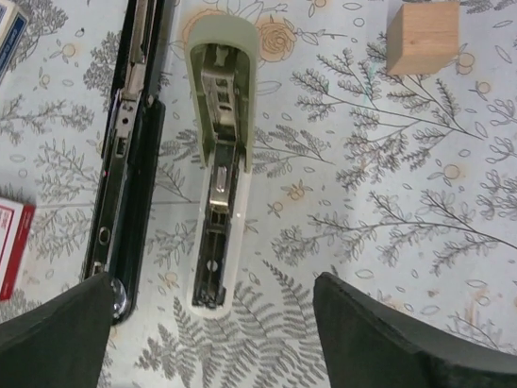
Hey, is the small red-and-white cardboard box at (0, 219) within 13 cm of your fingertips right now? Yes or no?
no
